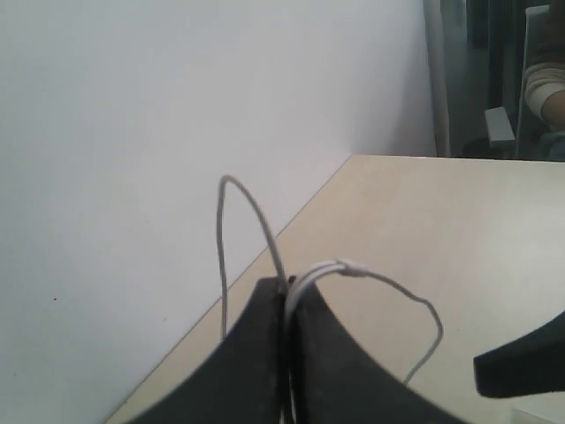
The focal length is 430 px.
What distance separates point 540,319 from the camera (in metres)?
0.466

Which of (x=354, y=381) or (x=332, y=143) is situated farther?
(x=332, y=143)

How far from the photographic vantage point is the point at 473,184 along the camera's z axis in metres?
0.699

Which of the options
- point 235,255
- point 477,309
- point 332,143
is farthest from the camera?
point 332,143

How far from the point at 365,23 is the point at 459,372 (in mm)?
651

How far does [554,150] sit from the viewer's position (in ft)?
2.845

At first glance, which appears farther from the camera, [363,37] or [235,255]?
[363,37]

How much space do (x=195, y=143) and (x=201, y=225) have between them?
0.102 meters

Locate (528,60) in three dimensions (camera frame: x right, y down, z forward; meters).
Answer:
(0.602, -0.371, 1.066)

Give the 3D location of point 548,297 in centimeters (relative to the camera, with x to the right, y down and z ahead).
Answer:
(29.1, 9.3, 48.8)

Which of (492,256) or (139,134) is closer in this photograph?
(139,134)

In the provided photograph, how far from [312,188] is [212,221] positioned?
0.801 feet

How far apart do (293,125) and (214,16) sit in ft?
0.712

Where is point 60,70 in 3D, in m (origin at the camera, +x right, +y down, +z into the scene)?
(-0.189, -0.121, 0.369)

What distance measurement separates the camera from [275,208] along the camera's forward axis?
666mm

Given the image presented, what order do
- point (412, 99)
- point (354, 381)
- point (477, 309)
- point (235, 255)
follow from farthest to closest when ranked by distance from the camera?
point (412, 99), point (235, 255), point (477, 309), point (354, 381)

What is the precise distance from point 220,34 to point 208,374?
0.505 metres

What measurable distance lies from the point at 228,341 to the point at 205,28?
0.476 meters

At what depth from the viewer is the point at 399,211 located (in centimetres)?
67.3

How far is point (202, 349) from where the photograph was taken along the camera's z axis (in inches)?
20.90

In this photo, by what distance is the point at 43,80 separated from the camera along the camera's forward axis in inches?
14.16

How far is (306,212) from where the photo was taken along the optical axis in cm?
71.7

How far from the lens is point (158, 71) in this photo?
17.66 inches
